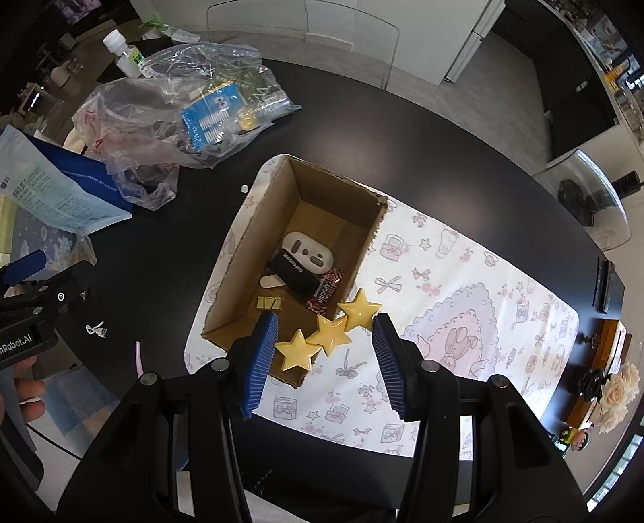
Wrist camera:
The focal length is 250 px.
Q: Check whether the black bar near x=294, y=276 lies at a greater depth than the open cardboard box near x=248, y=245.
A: Yes
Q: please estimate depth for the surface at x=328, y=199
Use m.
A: 0.296 meters
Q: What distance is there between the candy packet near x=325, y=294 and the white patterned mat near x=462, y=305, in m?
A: 0.222 meters
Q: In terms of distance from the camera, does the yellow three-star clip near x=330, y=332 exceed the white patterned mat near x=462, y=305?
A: No
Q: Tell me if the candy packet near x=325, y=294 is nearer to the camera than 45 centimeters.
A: Yes
